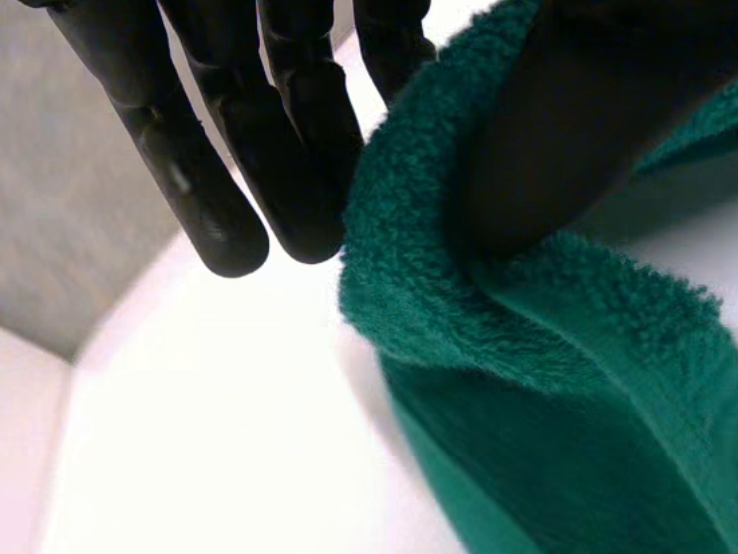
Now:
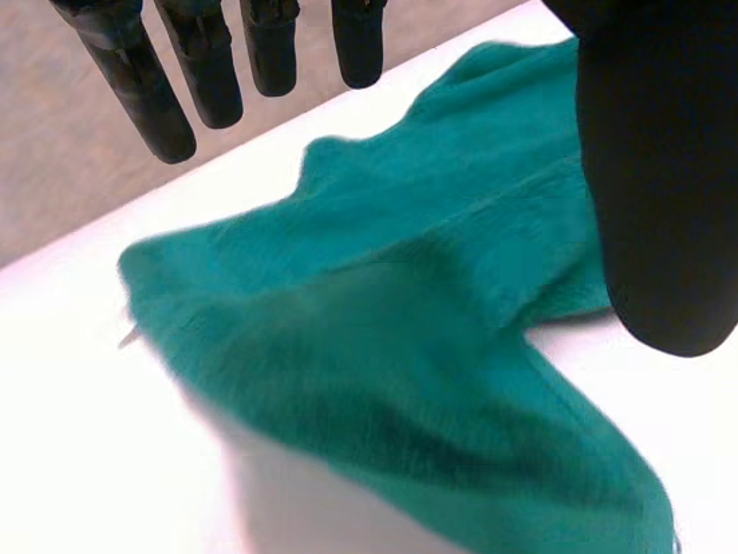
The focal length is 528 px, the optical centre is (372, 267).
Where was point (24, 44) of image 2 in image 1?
[63, 61]
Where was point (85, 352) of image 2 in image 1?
[243, 347]
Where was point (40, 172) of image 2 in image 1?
[124, 187]
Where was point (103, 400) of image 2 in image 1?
[287, 390]
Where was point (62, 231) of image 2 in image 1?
[164, 239]
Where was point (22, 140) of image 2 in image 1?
[96, 161]
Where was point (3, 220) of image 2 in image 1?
[109, 246]
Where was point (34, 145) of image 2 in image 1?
[109, 162]
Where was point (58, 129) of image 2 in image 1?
[125, 138]
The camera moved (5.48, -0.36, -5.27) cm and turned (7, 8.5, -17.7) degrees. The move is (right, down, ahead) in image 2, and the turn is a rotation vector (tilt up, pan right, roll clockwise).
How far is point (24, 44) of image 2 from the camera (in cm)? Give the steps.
Same point in image 1: (63, 61)
Lens distortion: small
Corrected for the turn = (63, 61) rotated by (-7, -8.5, 17.7) degrees = (43, 18)
Shift in y = 18 − 44 = -26 px
Pixels from centre = 18 − 267 = -249 px
Depth = (focal length × move down − pixels from centre × move ahead) / shift = (528 × (-0.36) − (-249) × (-5.27)) / (-26) = (-190.08 − 1312.23) / (-26) = -1502.31 / (-26) = 57.8 cm
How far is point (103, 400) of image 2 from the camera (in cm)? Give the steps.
Same point in image 1: (287, 390)
Lens distortion: small
Corrected for the turn = (287, 390) rotated by (-7, -8.5, 17.7) degrees = (154, 419)
Shift in x = 154 − 103 = 51 px
Pixels from centre = 154 − 372 = -218 px
Depth = (focal length × move right − pixels from centre × move ahead) / shift = (528 × 5.48 − (-218) × (-5.27)) / 51 = (2893.44 − 1148.86) / 51 = 1744.58 / 51 = 34.2 cm
